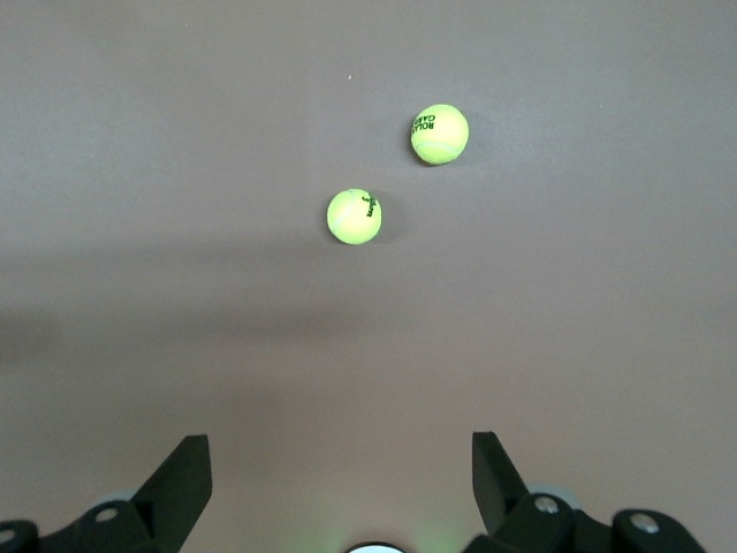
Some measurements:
### In this picture, the yellow-green tennis ball near (441, 126) is left of the gripper or right? Tell me briefly.
Right, as far as I can tell.

### Would the hand remain short of the yellow-green tennis ball near (441, 126) following a 71 cm forward move along its axis?
No.

### In image space from the wrist cam, does the gripper go up or down toward the yellow-green tennis ball near (441, 126)? Tell me briefly.
Up, in the image.

